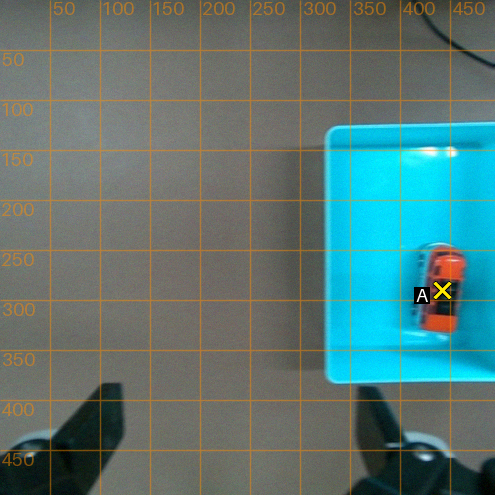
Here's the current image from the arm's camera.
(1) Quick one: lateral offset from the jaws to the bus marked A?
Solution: 24.9 centimetres to the right
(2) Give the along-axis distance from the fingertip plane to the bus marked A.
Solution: 36.9 centimetres
